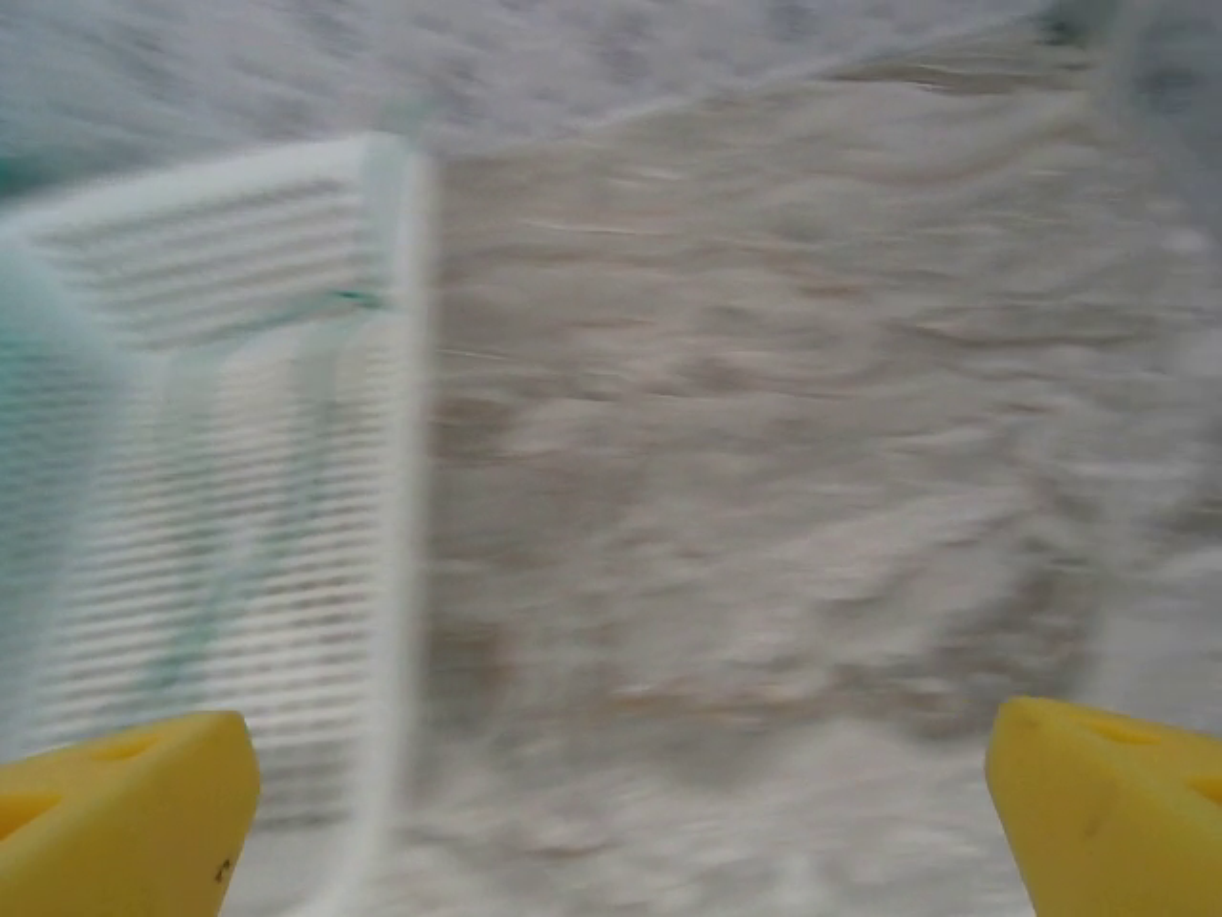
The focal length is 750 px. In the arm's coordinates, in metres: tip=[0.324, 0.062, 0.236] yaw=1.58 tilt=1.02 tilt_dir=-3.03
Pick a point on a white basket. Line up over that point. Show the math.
White basket: at (214, 325)
Going straight down, the gripper lands at: (723, 866)
Error right in the picture: about -0.267 m
Error up in the picture: about 0.281 m
Picture right, in the arm's axes = (cos(yaw), sin(yaw)) = (cos(1.58), sin(1.58)) = (-0.009, 1.000)
Picture up, in the arm's axes = (-sin(yaw), cos(yaw)) = (-1.000, -0.009)
Move = error right * picture right + error up * picture up = -0.267 * (-0.009, 1.000) + 0.281 * (-1.000, -0.009) = (-0.279, -0.270) m
New position = tip + move = (0.324, 0.062) + (-0.279, -0.270) = (0.045, -0.208) m
Length of the move = sqrt((-0.279)^2 + (-0.270)^2) = 0.388 m
Lined up before moving (within 0.02 m)? 0.388 >= 0.02, so no
